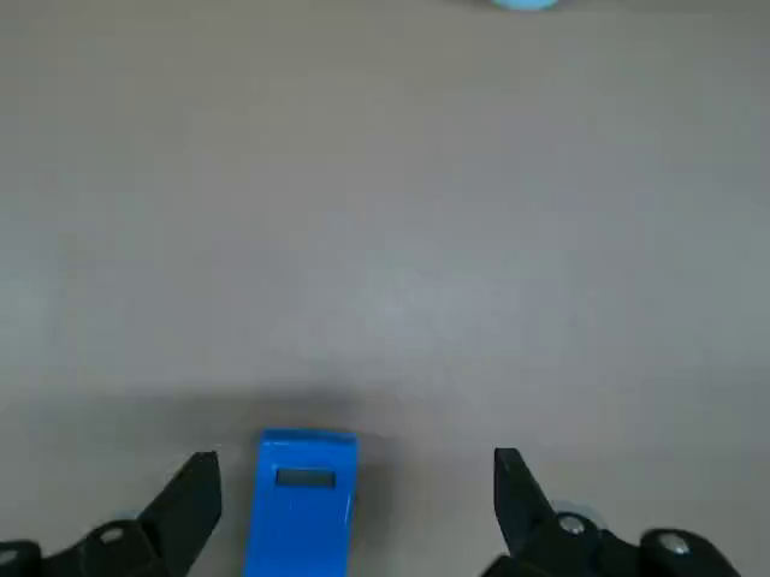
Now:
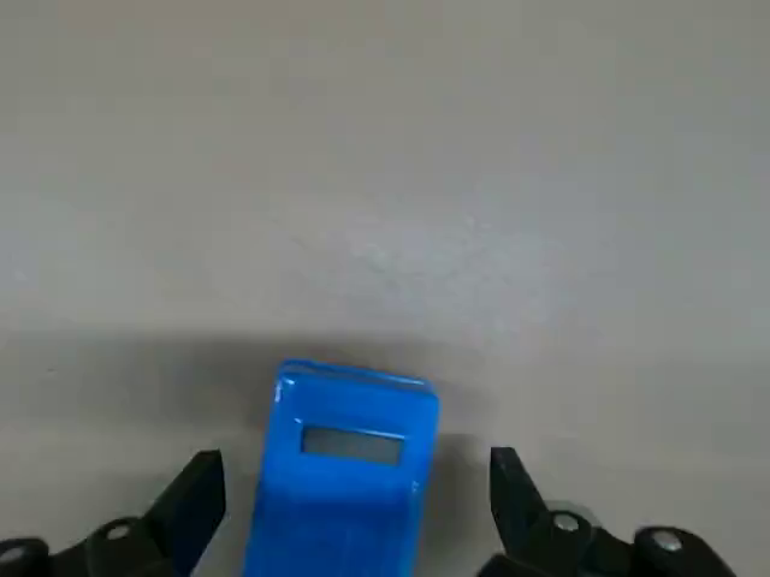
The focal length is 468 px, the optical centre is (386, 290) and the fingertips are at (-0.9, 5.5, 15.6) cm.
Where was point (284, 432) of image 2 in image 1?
[266, 474]
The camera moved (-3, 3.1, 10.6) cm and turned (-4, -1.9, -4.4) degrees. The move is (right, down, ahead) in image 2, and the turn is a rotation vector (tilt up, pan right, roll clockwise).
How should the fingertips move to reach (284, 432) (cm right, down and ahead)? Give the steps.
Same point in image 1: (266, 474)
Lens distortion: small, but the parallax is too slight for a reliable depth
Depth by eye ≈ 14.2 cm
Right of the camera = (x - centre x) · depth / focal length = (284 - 386) · 14.2 / 468 = -3.1 cm
Down from the camera = (y - centre y) · depth / focal length = (432 - 290) · 14.2 / 468 = 4.3 cm
Offset = (right, down, depth) - fingertips = (-3.1, 4.3, 14.2) - (-0.9, 5.5, 15.6) = (-2.2, -1.2, -1.4) cm
Between the fingers? maybe
